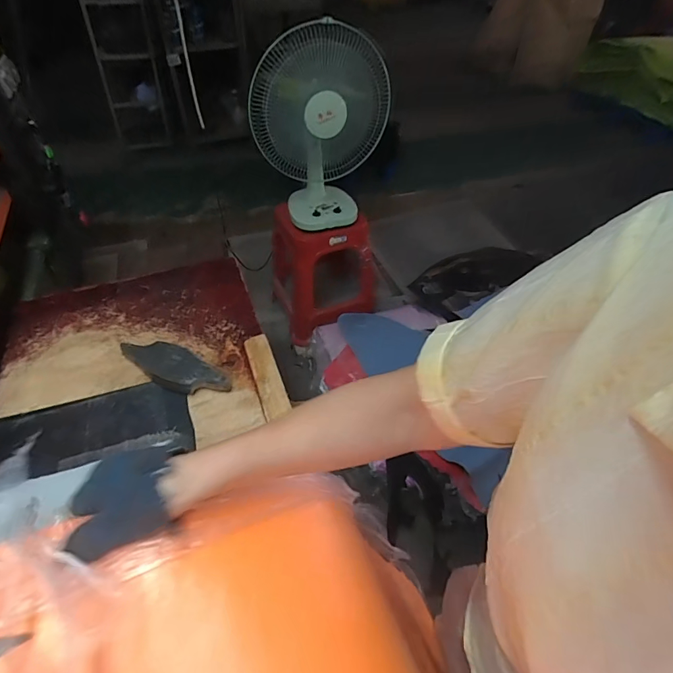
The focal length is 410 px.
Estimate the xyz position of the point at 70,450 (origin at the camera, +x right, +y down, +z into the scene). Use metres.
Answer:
(-0.324, 0.138, 0.477)

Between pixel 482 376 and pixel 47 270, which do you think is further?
pixel 47 270

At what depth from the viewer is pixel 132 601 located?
0.299 m

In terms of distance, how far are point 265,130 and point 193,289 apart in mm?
719

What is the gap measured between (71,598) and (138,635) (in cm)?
5.5

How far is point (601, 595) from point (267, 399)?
0.387 metres

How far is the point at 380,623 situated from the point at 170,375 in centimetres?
37.2

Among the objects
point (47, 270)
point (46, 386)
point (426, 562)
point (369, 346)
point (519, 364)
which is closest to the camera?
point (519, 364)

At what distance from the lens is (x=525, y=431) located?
0.813 feet

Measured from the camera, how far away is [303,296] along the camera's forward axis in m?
1.585

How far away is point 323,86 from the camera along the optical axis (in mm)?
1271

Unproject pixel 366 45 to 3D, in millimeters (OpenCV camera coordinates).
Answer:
(77, -784, 1078)

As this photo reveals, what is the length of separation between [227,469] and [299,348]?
1389 millimetres

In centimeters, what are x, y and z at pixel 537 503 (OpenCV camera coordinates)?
(11.2, 9.4, 24.3)

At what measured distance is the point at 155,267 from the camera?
2025 mm

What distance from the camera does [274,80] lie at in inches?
48.14

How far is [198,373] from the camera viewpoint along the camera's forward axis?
53.4 centimetres

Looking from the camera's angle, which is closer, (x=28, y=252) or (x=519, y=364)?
(x=519, y=364)

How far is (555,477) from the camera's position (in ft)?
0.758

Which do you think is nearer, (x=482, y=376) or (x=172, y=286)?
(x=482, y=376)

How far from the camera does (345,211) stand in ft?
4.761

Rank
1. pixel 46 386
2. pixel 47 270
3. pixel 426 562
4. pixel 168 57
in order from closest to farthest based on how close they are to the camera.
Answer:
pixel 46 386, pixel 47 270, pixel 426 562, pixel 168 57

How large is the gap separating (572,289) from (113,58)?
281.6 cm
